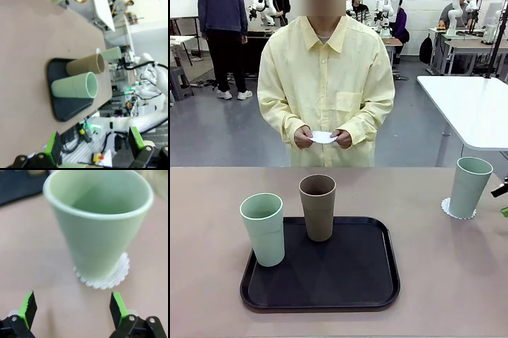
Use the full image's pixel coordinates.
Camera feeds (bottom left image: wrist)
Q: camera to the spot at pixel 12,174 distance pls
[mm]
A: approximately 430 mm
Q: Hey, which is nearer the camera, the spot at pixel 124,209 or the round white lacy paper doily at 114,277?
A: the spot at pixel 124,209
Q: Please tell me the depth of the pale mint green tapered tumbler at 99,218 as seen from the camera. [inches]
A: approximately 3.0 in
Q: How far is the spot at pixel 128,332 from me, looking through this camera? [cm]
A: approximately 8.3 cm
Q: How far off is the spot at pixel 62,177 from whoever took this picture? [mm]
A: approximately 116 mm
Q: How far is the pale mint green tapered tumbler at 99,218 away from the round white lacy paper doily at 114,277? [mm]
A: approximately 164 mm
